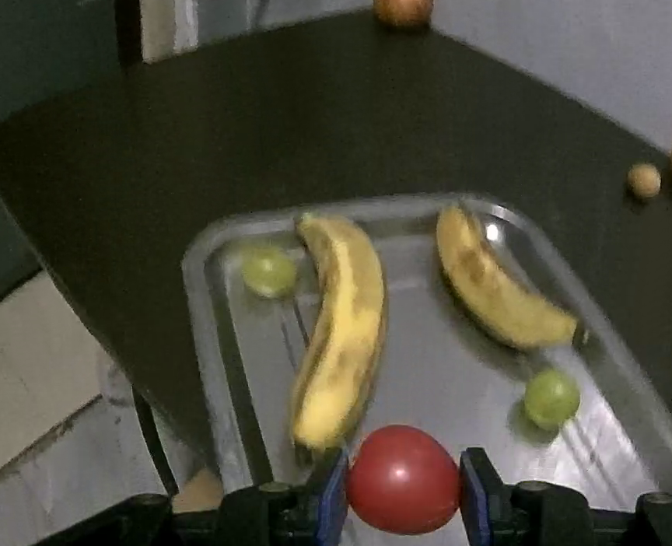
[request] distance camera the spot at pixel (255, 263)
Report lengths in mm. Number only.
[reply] 283
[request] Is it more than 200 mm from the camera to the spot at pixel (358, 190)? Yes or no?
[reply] Yes.
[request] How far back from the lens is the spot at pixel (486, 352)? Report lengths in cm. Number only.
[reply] 28.3
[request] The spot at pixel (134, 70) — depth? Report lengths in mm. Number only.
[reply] 462
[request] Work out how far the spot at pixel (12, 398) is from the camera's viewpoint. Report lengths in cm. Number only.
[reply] 104.5
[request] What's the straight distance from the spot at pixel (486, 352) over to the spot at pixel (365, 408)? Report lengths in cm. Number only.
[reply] 7.3
